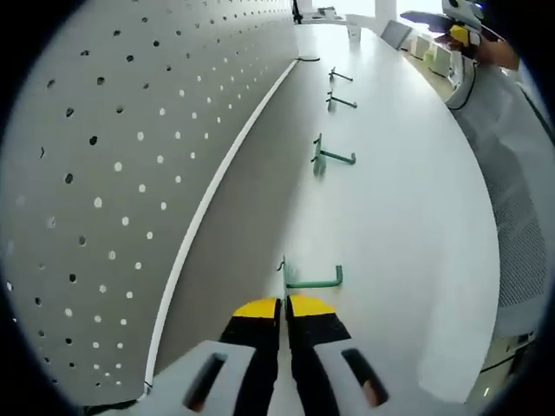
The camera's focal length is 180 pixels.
the depth at the surface at (379, 323) in cm? 10.5 centimetres
Is the distance from the camera to the surface at (346, 183) greater than the distance to the surface at (339, 312)? Reply YES or NO. YES
Could you estimate how far the surface at (190, 316) is from the camera in cm? 12.8 centimetres
depth of the surface at (281, 85)
Measure in cm. 28.3 centimetres
Camera-to-surface at (328, 158) range in cm? 18.2 centimetres
